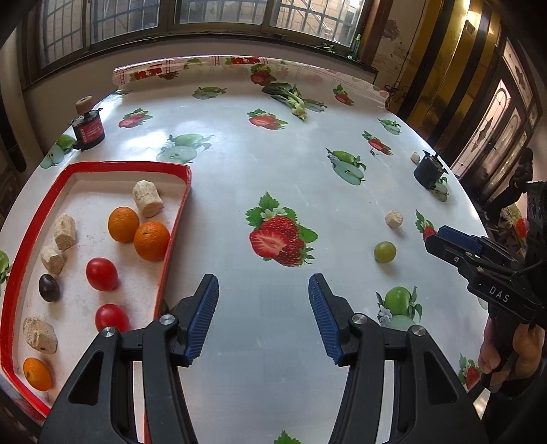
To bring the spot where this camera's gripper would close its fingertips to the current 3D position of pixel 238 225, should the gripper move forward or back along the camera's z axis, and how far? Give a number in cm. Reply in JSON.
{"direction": "forward", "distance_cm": 9.1}

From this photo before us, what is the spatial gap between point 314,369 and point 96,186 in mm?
329

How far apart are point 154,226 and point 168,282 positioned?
0.170 ft

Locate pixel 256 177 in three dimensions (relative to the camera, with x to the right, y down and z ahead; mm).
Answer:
(-8, -61, 269)

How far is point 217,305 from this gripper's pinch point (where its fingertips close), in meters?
0.07

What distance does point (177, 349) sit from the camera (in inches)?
2.51

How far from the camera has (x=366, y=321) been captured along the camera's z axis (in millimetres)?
72

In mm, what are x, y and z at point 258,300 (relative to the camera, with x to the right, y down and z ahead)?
(-3, 68, 178)

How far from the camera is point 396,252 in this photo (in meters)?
0.24

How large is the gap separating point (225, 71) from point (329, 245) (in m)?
0.53

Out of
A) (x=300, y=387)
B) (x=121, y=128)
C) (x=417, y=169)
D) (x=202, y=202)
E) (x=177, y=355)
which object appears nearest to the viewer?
(x=177, y=355)

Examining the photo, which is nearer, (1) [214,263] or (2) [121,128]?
(1) [214,263]

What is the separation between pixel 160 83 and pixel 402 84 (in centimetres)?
154.0

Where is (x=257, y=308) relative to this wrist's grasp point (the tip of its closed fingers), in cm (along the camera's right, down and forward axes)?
(-0.4, 3.9, 4.3)

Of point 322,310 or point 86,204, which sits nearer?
point 322,310

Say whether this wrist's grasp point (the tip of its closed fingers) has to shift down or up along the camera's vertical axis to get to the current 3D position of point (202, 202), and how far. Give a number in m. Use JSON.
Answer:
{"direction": "up", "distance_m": 0.060}

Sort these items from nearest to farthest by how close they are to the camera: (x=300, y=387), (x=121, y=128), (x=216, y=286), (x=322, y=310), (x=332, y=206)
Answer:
1. (x=322, y=310)
2. (x=216, y=286)
3. (x=300, y=387)
4. (x=332, y=206)
5. (x=121, y=128)

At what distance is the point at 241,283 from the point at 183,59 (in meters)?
0.52

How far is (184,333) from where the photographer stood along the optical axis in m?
0.07

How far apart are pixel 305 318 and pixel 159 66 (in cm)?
58.5

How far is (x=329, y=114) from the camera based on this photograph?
0.46m

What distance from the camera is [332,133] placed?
38.9 centimetres

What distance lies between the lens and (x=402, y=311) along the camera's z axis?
18.8 centimetres

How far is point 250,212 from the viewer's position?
0.23 metres

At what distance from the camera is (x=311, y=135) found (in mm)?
365

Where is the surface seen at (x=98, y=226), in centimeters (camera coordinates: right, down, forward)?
(-18.5, 0.3, 18.5)
